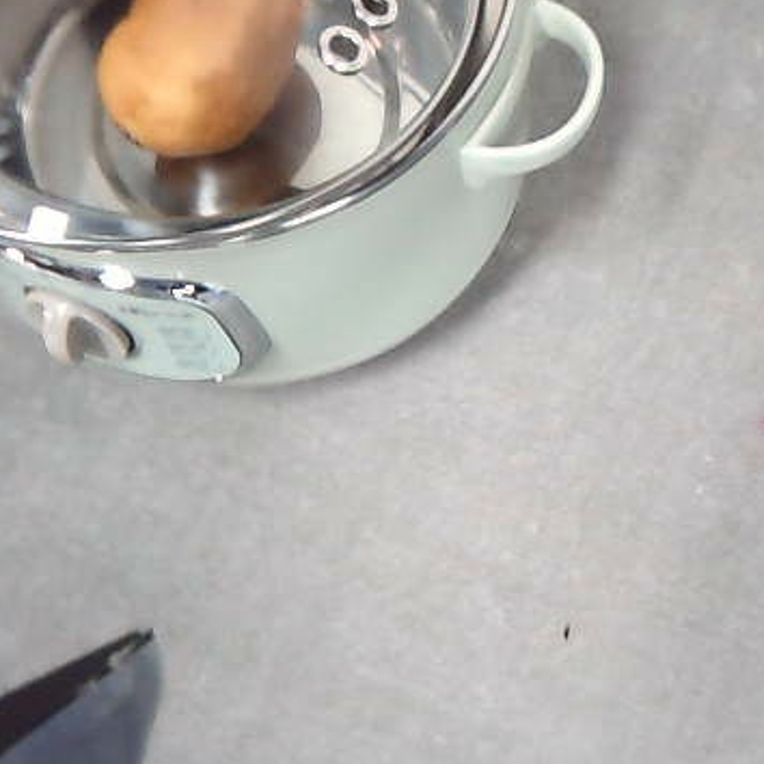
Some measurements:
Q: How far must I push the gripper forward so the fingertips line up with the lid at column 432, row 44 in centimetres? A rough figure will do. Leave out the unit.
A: 33
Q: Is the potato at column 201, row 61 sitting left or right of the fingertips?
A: left
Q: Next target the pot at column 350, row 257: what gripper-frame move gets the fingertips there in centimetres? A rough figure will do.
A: 6 to the left, 2 up and 24 forward
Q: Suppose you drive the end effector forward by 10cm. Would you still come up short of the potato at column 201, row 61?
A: Yes
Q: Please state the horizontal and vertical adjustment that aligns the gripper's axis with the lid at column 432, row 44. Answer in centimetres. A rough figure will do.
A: 3 to the left and 9 up
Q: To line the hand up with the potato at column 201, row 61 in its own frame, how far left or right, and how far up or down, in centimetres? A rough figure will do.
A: 12 to the left and 8 up
